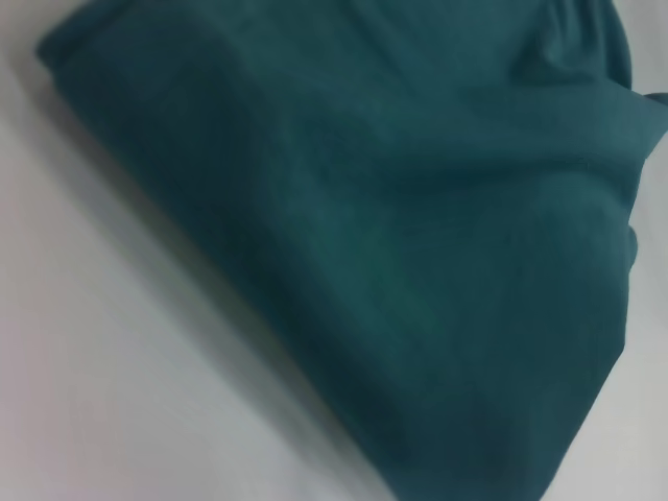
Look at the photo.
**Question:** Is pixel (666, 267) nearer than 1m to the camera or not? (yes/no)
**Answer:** Yes

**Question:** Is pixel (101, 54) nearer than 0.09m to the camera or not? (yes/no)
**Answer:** No

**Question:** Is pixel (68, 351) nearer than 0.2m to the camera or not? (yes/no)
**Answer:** Yes

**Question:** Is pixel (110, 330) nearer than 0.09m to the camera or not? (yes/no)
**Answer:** No

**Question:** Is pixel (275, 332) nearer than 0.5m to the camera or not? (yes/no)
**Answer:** Yes

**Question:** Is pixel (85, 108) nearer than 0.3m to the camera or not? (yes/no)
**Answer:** Yes

